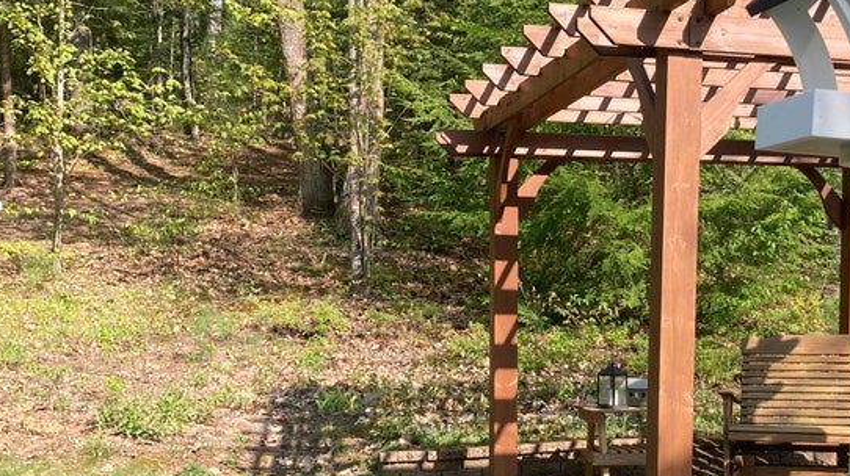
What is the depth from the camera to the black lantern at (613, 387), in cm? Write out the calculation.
Edge pixels: (613, 359), (614, 409)
Actual span across the line of sight ≈ 33.5 cm
Apparent span = √((614 - 613)² + (409 - 359)²) = 50 px
Focal length ≈ 1220 px
Depth = focal length · actual span / apparent span = 1220 · 33.5 / 50 = 817.4 cm
